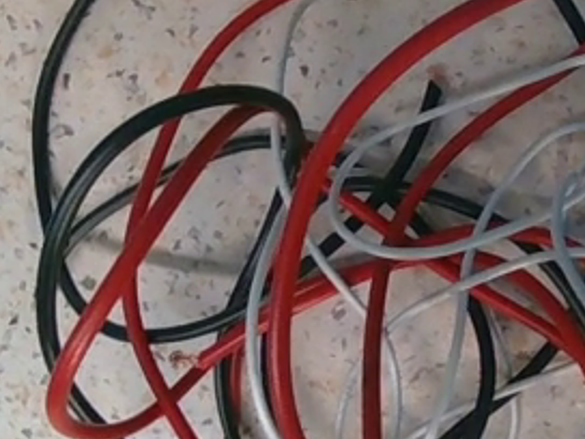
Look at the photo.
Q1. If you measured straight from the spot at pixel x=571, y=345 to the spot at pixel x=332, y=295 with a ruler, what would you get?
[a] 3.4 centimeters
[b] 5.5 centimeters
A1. [b]

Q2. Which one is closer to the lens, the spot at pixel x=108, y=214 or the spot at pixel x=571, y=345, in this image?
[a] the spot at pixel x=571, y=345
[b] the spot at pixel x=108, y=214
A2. [a]

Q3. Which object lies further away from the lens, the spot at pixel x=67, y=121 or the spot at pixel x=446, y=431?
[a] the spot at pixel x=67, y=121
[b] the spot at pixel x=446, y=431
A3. [a]

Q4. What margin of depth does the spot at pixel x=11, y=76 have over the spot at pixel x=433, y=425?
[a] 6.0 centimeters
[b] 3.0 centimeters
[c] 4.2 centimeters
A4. [c]

